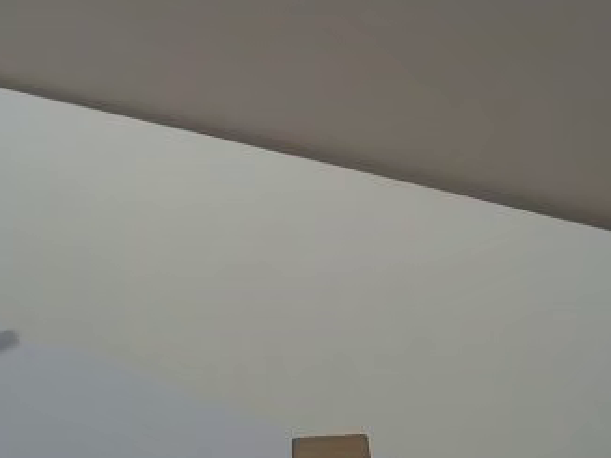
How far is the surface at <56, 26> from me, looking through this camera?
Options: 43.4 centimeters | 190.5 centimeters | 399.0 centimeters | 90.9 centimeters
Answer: 43.4 centimeters
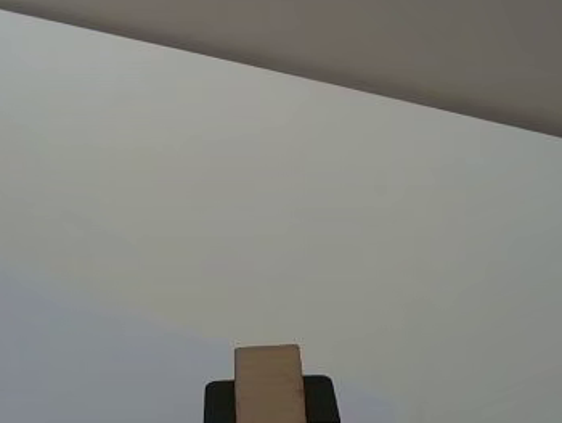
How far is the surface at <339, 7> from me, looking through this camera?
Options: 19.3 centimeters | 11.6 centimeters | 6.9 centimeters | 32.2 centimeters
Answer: 32.2 centimeters
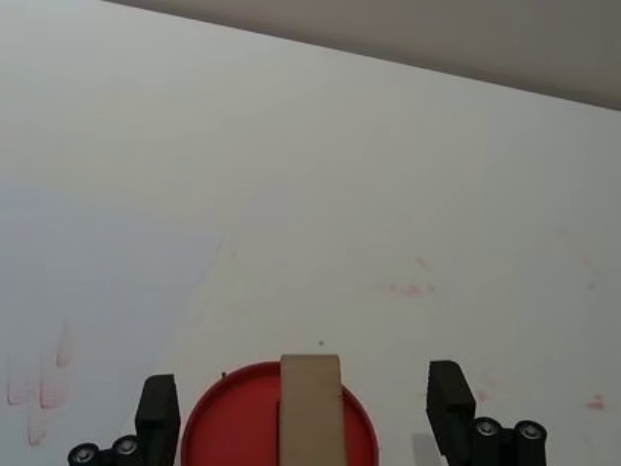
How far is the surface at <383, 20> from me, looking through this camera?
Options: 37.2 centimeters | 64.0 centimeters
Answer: 37.2 centimeters
